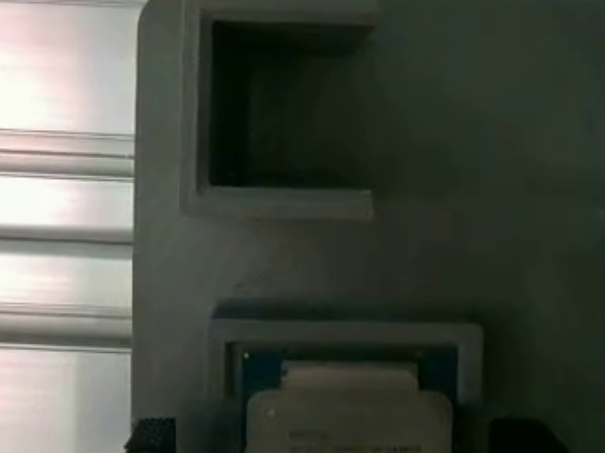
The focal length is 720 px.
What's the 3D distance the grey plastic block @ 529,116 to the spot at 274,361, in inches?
3.0 inches
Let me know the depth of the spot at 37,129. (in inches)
6.3 inches
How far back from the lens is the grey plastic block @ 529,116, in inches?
6.3 inches
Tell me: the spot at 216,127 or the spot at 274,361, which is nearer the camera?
the spot at 216,127
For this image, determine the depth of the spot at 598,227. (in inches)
6.4 inches
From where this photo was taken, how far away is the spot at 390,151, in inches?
6.2 inches
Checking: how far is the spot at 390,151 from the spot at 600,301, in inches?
2.3 inches
